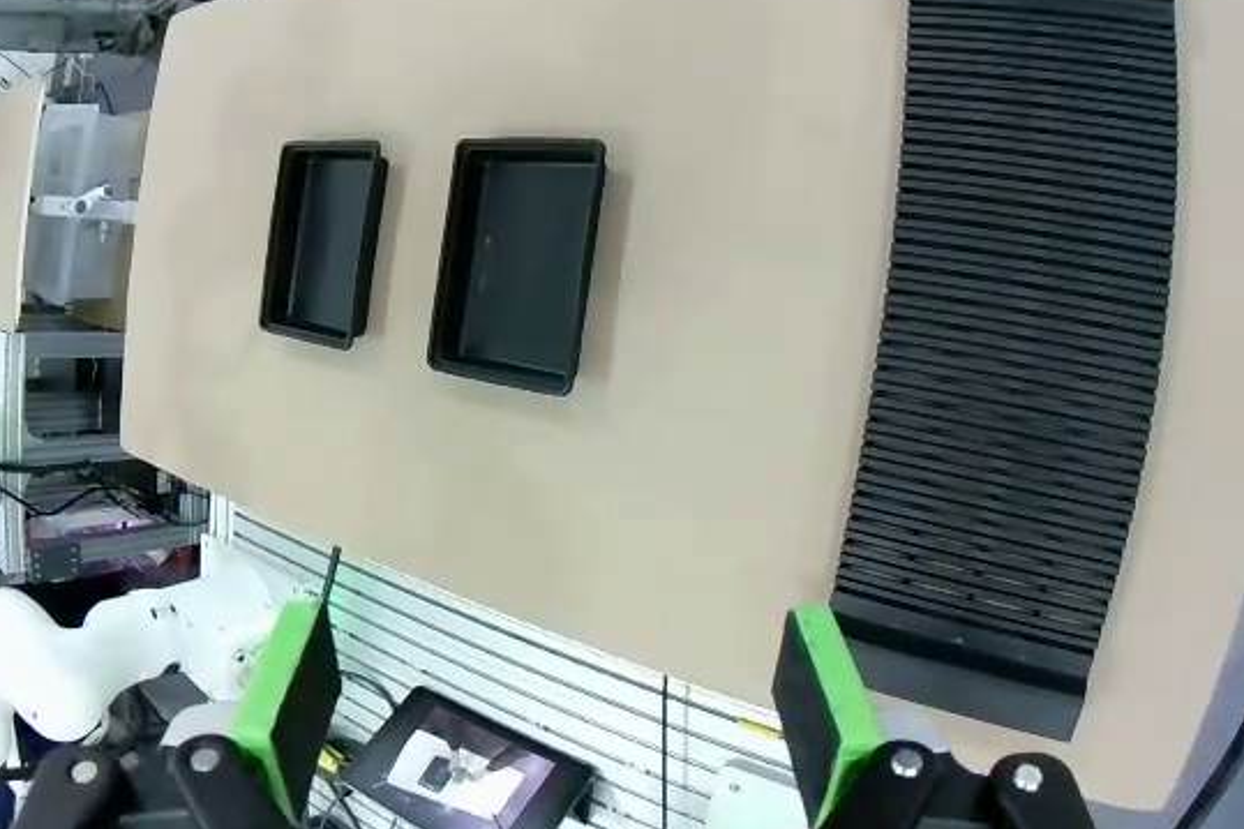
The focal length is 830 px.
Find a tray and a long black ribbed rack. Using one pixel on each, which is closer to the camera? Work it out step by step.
Tray: pixel (527, 197), depth ≈ 64.8 cm
Long black ribbed rack: pixel (1035, 220), depth ≈ 42.1 cm
Compare the depths: 42.1 < 64.8
Closer to the camera: long black ribbed rack
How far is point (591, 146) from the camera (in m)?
0.58
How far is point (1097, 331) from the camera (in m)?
0.40
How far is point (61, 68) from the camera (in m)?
2.82
